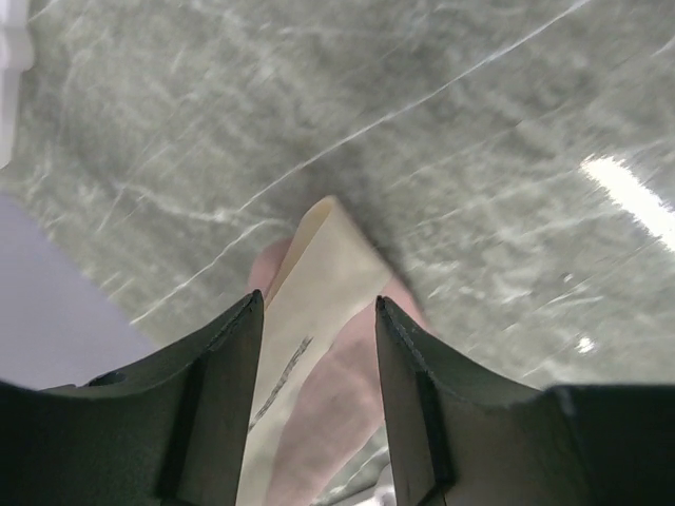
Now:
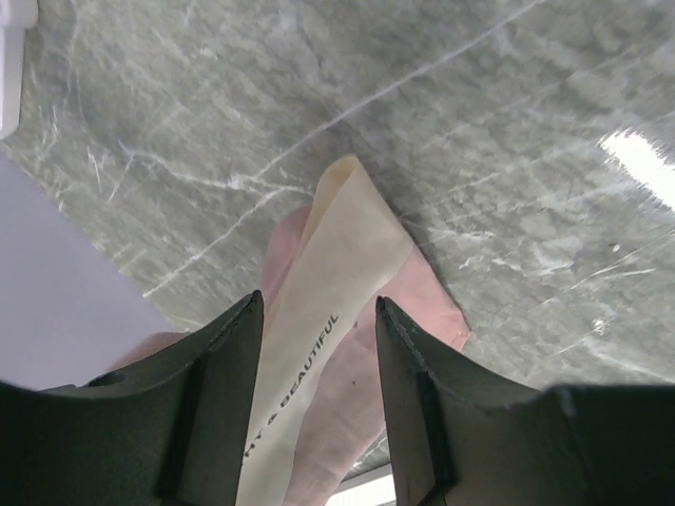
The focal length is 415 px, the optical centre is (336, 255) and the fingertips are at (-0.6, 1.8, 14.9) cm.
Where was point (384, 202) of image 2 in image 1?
[359, 235]
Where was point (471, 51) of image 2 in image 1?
[431, 101]
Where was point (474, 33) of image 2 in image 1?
[432, 86]
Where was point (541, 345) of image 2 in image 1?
[508, 368]
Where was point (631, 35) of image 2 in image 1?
[566, 91]
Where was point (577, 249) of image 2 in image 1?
[533, 279]
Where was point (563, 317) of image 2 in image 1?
[525, 342]
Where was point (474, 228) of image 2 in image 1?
[440, 259]
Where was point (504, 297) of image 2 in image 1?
[471, 324]
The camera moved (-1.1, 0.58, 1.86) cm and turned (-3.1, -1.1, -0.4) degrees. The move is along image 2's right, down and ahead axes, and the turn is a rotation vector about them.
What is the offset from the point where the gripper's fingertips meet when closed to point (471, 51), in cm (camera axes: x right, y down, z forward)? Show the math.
Match in image 1: (431, 101)
Lens distortion: small
With the camera's turn undone = (431, 101) rotated by (3.1, 1.1, 0.4) degrees = (443, 75)
Disparity in x = 443 − 471 = -28 px
Pixels from centre = 443 − 336 = 107 px
Depth = (focal length × move right − pixels from centre × move ahead) / disparity = (415 × (-1.1) − 107 × 1.86) / (-28) = (-456.5 − 199.02) / (-28) = -655.52 / (-28) = 23.4 cm
Right of the camera ≈ 7.8 cm
Down from the camera ≈ -11.7 cm
From the fingertips = (right, down, depth) − fingertips = (7.8, -11.7, 23.4) − (-0.6, 1.8, 14.9) = (8.4, -13.5, 8.5) cm
Would the fingertips close on that exact spot? no
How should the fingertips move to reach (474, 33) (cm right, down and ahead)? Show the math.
Match in image 1: (432, 86)
Lens distortion: small
With the camera's turn undone = (432, 86) rotated by (3.1, 1.1, 0.4) degrees = (444, 59)
Disparity in x = 444 − 474 = -30 px
Pixels from centre = 444 − 336 = 108 px
Depth = (focal length × move right − pixels from centre × move ahead) / disparity = (415 × (-1.1) − 108 × 1.86) / (-30) = (-456.5 − 200.88) / (-30) = -657.38 / (-30) = 21.9 cm
Right of the camera ≈ 7.4 cm
Down from the camera ≈ -11.9 cm
From the fingertips = (right, down, depth) − fingertips = (7.4, -11.9, 21.9) − (-0.6, 1.8, 14.9) = (8.0, -13.7, 7.0) cm
Would the fingertips close on that exact spot? no
